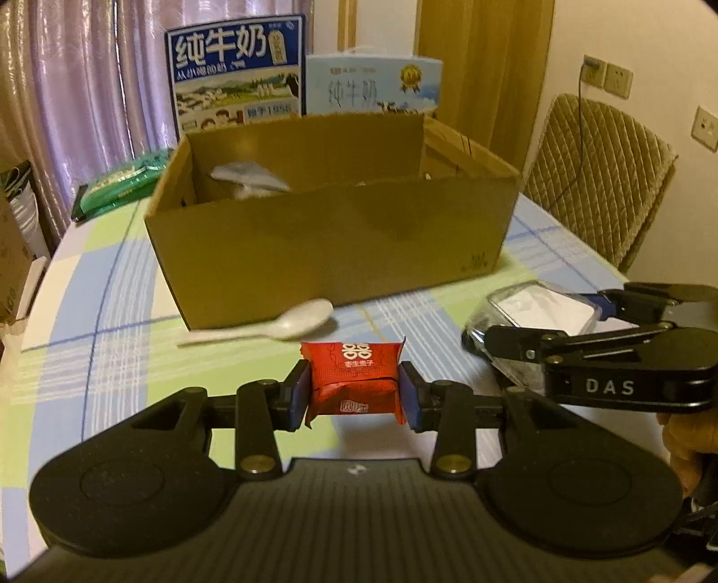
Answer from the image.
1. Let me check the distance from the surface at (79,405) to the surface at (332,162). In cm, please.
42.4 centimetres
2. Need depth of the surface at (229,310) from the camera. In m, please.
0.286 metres
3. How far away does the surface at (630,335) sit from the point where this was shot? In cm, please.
11.2 centimetres
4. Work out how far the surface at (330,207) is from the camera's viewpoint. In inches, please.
9.7 inches
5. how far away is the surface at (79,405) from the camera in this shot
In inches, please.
8.4 inches
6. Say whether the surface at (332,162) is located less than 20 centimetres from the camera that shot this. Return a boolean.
false
